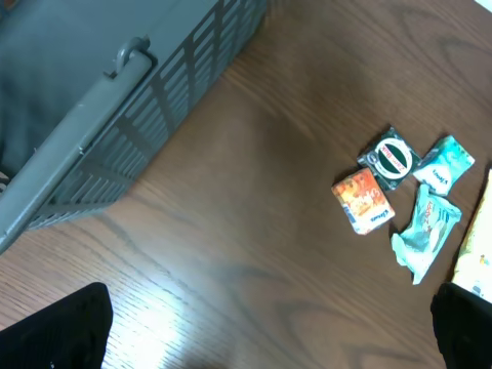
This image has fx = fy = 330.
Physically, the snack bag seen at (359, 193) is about 8 cm in length.
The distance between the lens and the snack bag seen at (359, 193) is 43 cm.
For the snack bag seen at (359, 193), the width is 5 cm.
